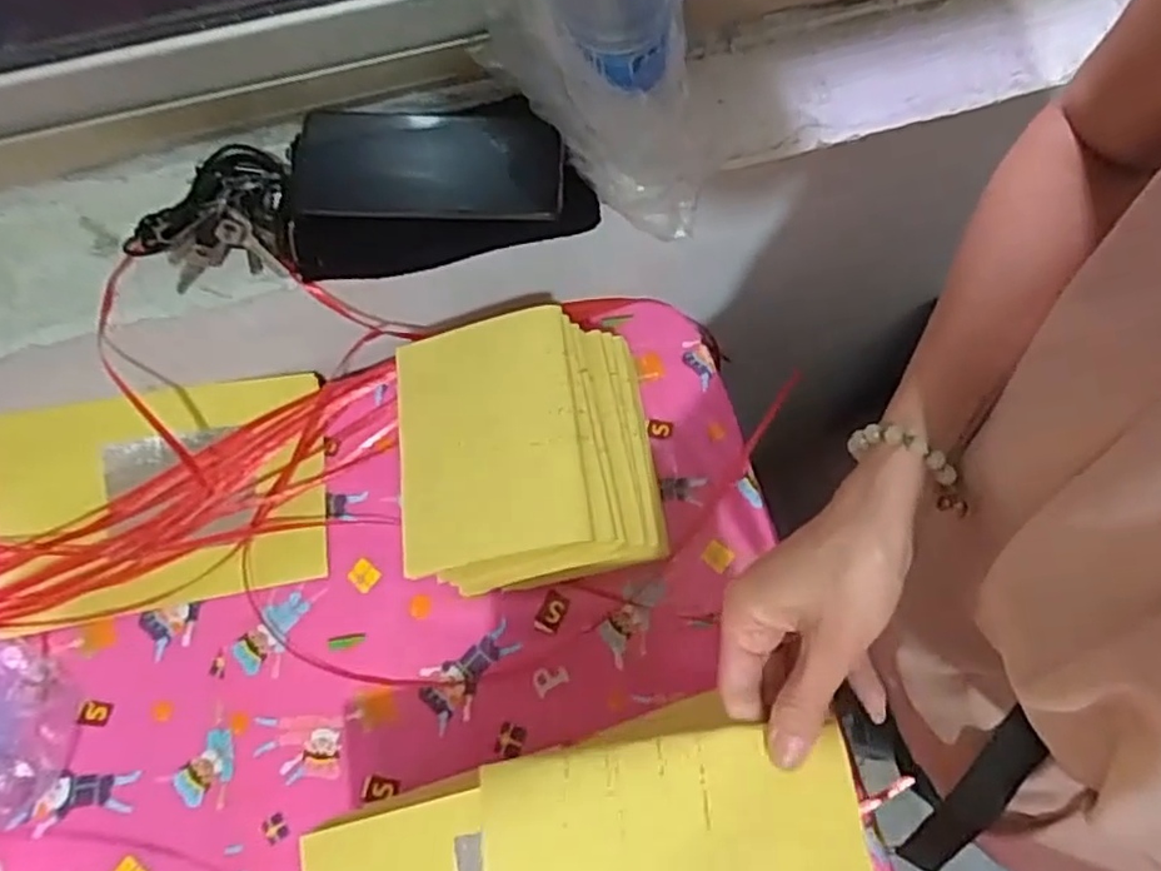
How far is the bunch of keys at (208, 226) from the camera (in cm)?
52.0
